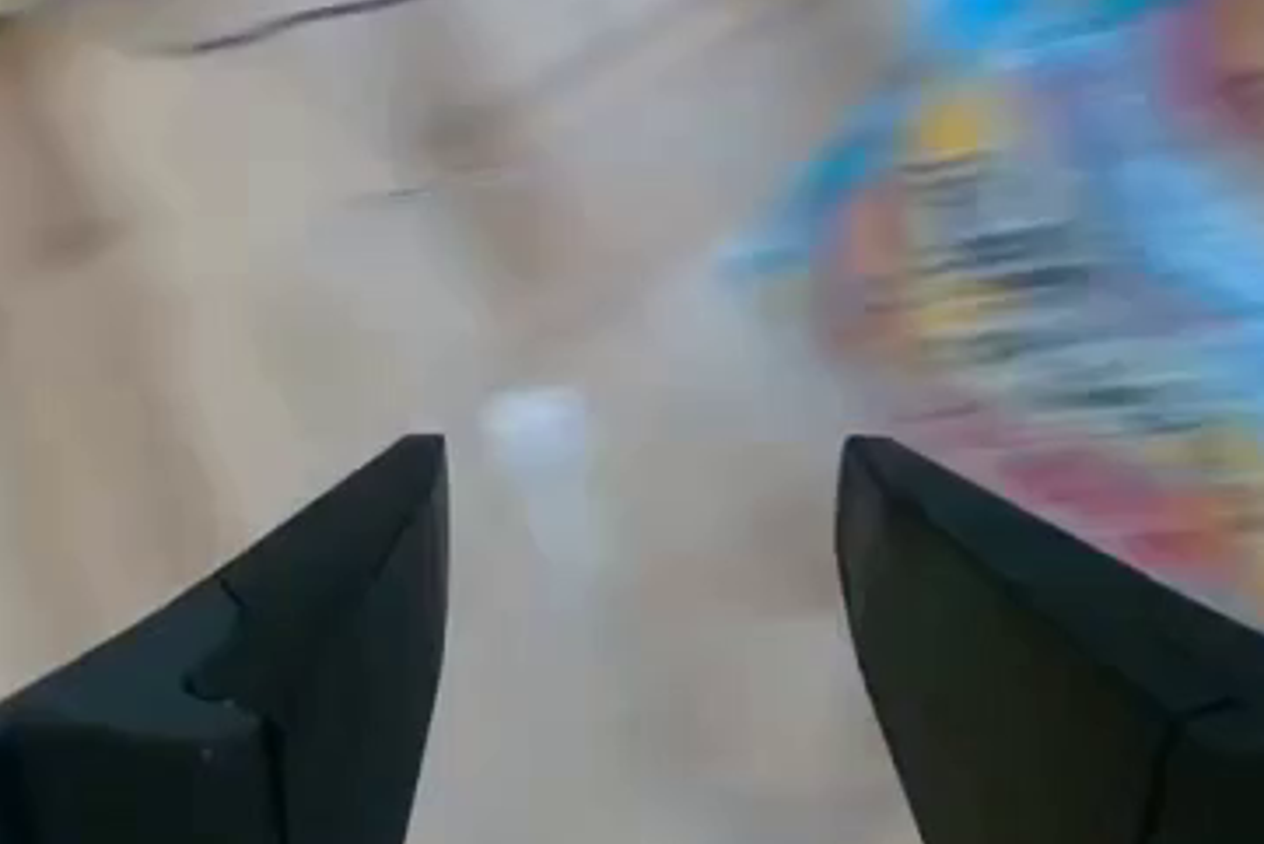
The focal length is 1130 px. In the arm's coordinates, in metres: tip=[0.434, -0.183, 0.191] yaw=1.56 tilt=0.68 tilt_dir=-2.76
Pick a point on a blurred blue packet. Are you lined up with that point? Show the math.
Blurred blue packet: at (1230, 323)
Going straight down, the gripper lands at: (821, 550)
Gap right in the picture: about 0.078 m
Gap up in the picture: about 0.034 m
Picture right, in the arm's axes = (cos(yaw), sin(yaw)) = (cos(1.56), sin(1.56)) = (0.011, 1.000)
Picture up, in the arm's axes = (-sin(yaw), cos(yaw)) = (-1.000, 0.011)
Move = gap right * picture right + gap up * picture up = 0.078 * (0.011, 1.000) + 0.034 * (-1.000, 0.011) = (-0.033, 0.078) m
Goal = tip + move = (0.434, -0.183) + (-0.033, 0.078) = (0.401, -0.105) m
Length of the move = sqrt((-0.033)^2 + 0.078^2) = 0.085 m
Lined up (within 0.02 m)? 0.085 >= 0.02, so no
